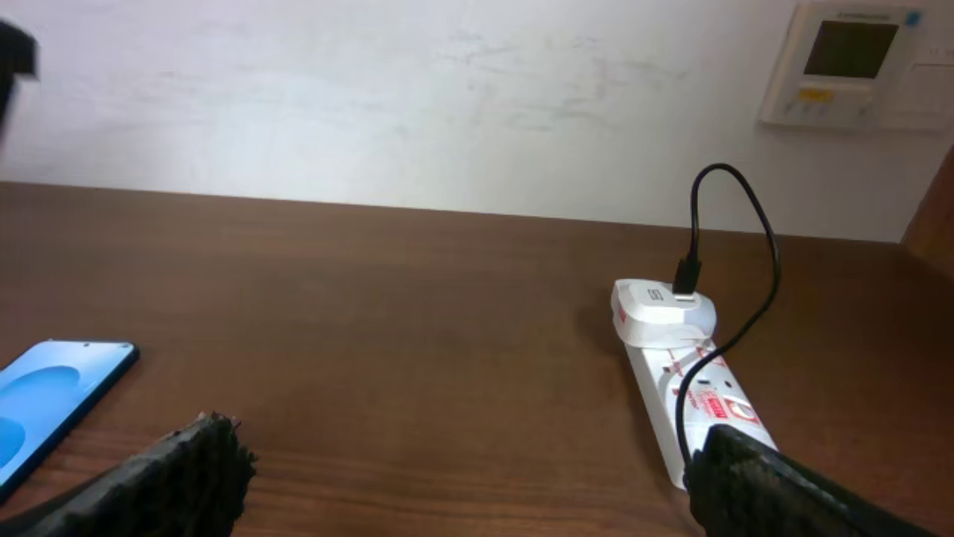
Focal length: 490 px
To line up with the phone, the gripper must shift left.
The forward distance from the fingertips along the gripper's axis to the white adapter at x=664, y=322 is 22.8 centimeters.
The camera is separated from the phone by 31.9 centimeters.
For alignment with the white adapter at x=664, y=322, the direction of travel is right.
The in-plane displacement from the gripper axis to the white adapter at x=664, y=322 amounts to 13.6 centimeters to the right and 11.0 centimeters down.
